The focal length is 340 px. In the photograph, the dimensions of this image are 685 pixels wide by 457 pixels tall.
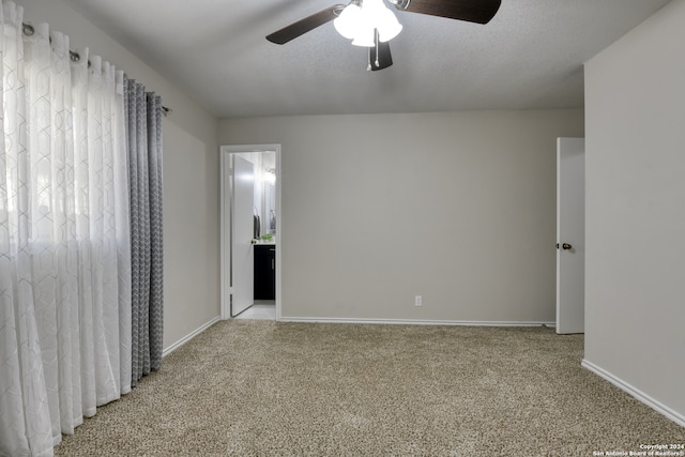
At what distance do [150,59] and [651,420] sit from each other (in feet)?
13.3

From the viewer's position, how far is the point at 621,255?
2.34 metres

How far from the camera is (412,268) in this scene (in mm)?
3893

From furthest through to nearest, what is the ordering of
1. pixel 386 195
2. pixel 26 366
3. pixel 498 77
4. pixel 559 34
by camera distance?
pixel 386 195 > pixel 498 77 > pixel 559 34 > pixel 26 366

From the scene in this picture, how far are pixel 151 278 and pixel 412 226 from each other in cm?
261

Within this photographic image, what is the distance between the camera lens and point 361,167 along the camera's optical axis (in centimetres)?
392

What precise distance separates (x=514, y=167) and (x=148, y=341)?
12.7 feet

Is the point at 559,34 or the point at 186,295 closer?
the point at 559,34

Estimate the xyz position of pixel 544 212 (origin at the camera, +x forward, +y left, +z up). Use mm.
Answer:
(3789, -2225, 177)

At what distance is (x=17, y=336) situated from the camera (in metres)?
1.54

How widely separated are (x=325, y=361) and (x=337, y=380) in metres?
0.37

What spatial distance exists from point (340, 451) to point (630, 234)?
7.38ft

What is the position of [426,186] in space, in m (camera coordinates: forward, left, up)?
(3.87, -0.95, 0.47)

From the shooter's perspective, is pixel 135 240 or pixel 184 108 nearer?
pixel 135 240

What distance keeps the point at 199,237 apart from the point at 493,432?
120 inches

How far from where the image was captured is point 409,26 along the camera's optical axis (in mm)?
2176

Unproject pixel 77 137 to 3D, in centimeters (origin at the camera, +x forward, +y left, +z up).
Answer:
(194, 149, 51)

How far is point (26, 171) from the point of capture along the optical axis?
160 cm

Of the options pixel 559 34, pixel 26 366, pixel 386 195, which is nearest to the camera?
pixel 26 366

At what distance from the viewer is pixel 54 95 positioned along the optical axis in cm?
178

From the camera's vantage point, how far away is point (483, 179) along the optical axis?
3.82 meters

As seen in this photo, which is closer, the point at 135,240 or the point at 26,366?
the point at 26,366

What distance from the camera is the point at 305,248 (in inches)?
157
